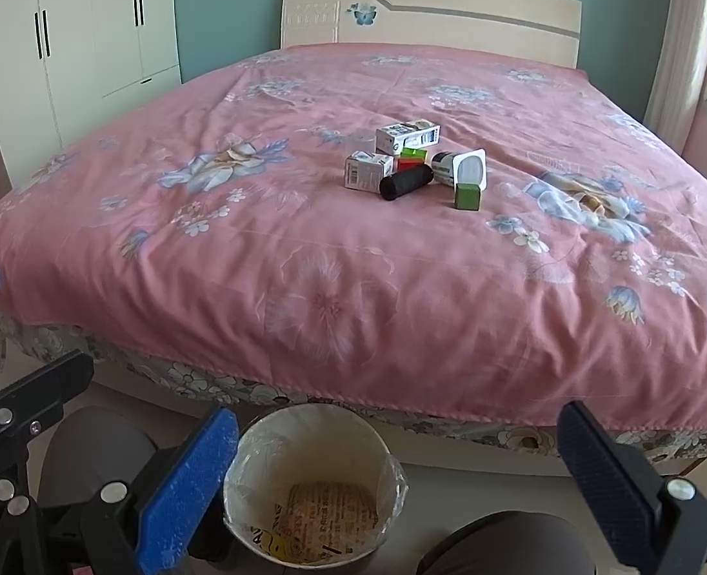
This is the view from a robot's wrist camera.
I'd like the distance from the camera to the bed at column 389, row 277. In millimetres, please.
Its depth is about 415 millimetres.

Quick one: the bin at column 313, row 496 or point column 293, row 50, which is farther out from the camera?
It's point column 293, row 50.

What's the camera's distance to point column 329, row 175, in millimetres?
I'd say 596 millimetres.

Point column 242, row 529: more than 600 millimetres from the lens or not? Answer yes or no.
No

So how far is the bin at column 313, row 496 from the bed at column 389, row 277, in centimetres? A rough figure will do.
Straight line: 54 centimetres.

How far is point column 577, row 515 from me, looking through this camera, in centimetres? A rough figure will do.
I'd say 65 centimetres.

